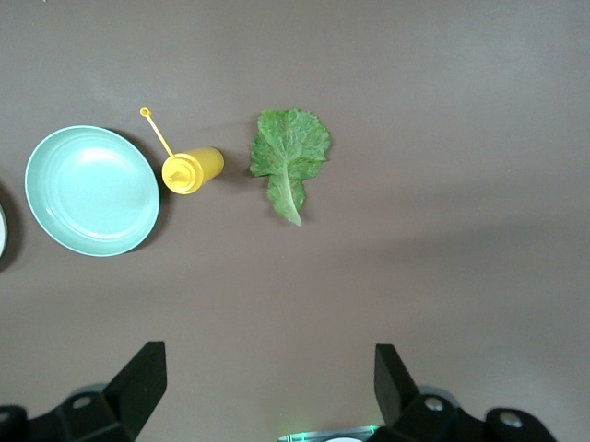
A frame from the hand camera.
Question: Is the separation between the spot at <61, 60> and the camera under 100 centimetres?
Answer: Yes

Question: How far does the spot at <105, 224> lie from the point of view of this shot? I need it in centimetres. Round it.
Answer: 56

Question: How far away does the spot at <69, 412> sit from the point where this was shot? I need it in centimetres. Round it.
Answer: 10

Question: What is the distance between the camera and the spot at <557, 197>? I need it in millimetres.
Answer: 567

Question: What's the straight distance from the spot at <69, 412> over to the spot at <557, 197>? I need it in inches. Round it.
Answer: 27

